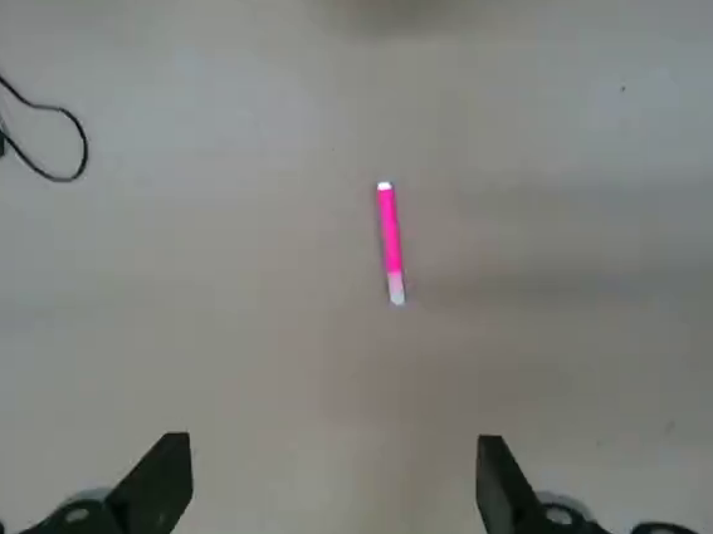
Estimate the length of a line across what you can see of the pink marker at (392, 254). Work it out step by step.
Physical size ≈ 13.5 cm
Opposite edges: (385, 182), (398, 304)
Size in the image = √((398 - 385)² + (304 - 182)²) = 123 px
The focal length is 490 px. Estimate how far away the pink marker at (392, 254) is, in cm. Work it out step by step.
Distance = focal length · physical size / size in the image = 490 · 13.5 / 123 = 53.8 cm
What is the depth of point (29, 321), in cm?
56.8
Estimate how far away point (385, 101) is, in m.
0.498
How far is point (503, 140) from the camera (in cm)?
50.5
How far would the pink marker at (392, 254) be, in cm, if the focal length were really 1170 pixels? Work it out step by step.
Distance = focal length · physical size / size in the image = 1170 · 13.5 / 123 = 128.4 cm
